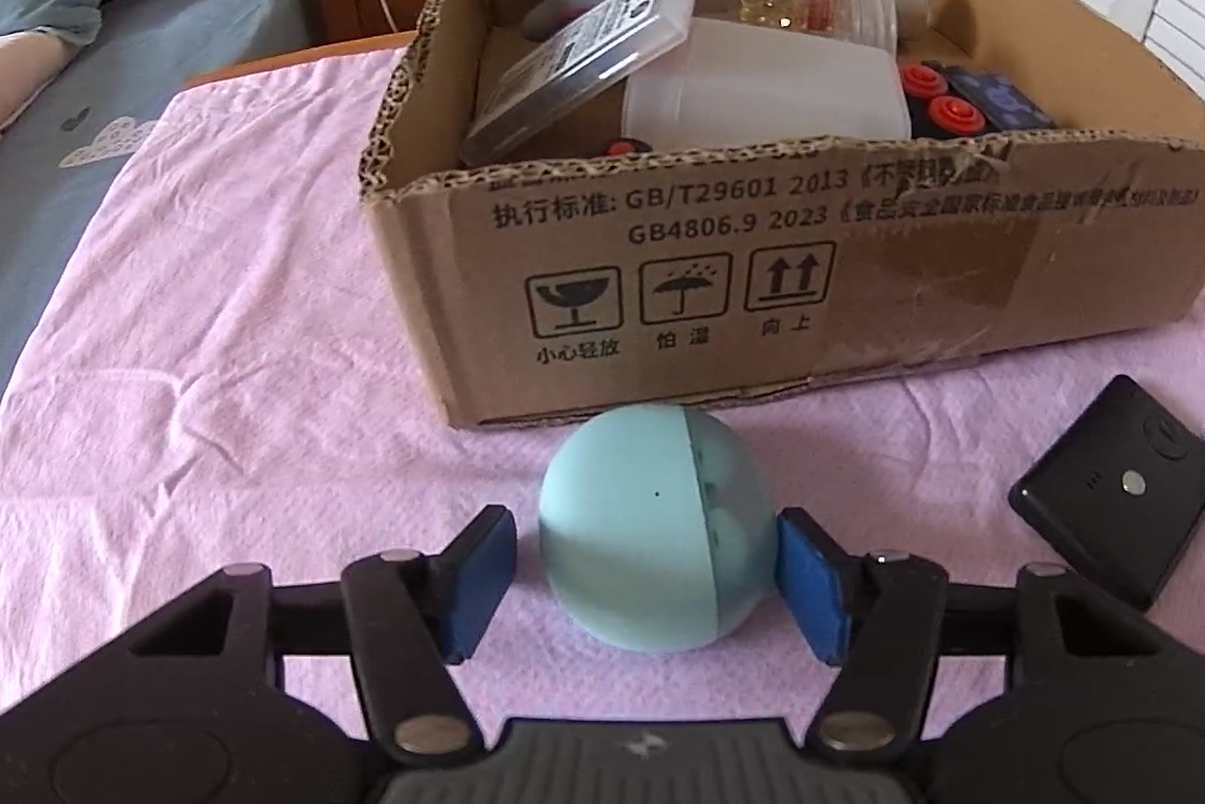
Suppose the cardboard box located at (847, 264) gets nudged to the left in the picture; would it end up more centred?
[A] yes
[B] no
A

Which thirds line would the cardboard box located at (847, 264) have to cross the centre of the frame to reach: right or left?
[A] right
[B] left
B

